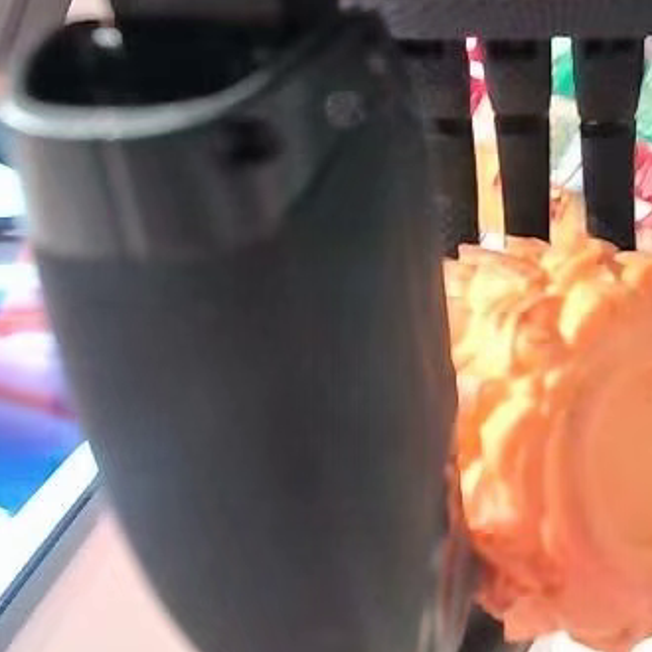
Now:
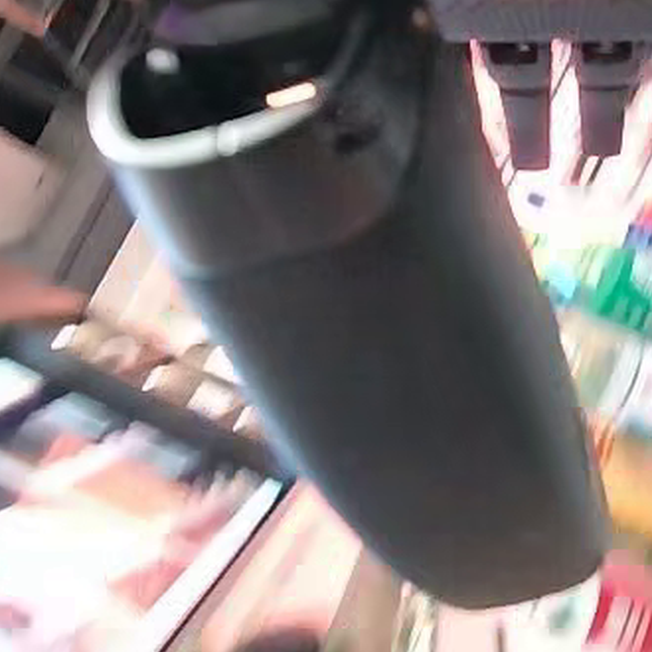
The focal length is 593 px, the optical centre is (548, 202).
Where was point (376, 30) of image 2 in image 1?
on the gripper
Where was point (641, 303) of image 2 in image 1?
hidden
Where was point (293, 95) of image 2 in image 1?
moved
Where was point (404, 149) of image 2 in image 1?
on the gripper
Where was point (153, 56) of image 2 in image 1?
on the gripper
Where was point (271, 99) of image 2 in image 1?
moved
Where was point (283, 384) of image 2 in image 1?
on the gripper
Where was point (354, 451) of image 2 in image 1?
on the gripper
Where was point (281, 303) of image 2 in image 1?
on the gripper
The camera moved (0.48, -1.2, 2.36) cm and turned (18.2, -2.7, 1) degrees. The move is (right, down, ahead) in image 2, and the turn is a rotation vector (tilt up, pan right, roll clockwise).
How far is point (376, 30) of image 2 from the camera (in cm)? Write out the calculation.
Same point in image 1: it moves with the camera, so can't triangulate
Estimated depth ≈ 4.8 cm
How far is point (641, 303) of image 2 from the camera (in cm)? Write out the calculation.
Same point in image 1: hidden, so can't triangulate
Estimated depth ≈ 42.1 cm
